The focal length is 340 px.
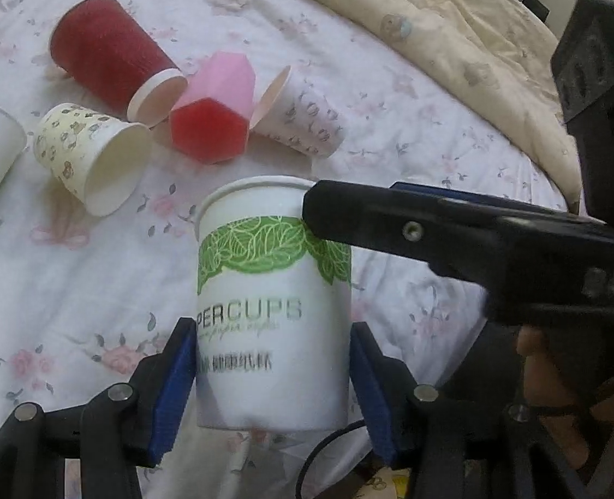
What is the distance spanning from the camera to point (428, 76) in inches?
17.43

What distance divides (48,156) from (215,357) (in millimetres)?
187

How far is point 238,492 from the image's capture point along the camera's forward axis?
167 millimetres

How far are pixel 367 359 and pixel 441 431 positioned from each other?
0.112 feet

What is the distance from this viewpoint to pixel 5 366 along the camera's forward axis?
0.135m

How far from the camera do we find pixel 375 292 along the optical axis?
10.50 inches

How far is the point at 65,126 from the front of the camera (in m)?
0.165

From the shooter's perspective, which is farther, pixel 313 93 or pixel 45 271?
pixel 313 93

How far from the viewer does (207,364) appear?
0.094 metres

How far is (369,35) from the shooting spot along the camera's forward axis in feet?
1.403

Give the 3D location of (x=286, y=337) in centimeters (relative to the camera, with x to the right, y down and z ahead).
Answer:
(-0.6, 2.5, 9.2)

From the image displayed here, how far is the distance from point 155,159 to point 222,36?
0.205 meters

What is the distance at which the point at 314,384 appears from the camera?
9.1cm

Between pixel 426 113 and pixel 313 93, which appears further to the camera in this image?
pixel 426 113

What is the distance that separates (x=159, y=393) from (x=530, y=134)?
58.3 cm

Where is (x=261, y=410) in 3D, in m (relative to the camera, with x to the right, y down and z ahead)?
(-0.012, 0.045, 0.086)

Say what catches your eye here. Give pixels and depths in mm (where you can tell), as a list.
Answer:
- green leaf band (258,244)
- floral bed sheet (52,308): 169 mm
- flower-print cup (303,117): 257 mm
- red ribbed cup (112,51): 199 mm
- pink faceted cup (215,111): 221 mm
- yellow patterned cup (90,155): 162 mm

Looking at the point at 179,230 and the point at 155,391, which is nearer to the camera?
the point at 155,391
